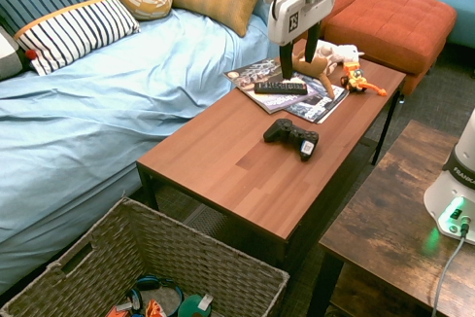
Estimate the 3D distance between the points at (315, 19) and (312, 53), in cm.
9.0
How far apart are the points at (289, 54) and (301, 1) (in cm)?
10.1
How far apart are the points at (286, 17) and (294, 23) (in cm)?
3.9
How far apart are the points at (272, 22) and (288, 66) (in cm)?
11.5
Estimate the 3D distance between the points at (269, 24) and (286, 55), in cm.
8.7
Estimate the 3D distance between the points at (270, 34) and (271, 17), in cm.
2.9
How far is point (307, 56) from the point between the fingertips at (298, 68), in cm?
4.1
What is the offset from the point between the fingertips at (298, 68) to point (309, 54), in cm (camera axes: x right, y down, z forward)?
2.4, -3.4, 1.1
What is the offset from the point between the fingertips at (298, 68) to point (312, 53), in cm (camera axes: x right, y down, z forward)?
3.0, -3.4, 0.5
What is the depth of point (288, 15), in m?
0.675
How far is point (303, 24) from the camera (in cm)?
73.7
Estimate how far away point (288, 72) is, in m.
0.801
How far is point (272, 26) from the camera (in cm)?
68.9
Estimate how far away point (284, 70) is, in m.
0.804
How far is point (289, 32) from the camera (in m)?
0.707
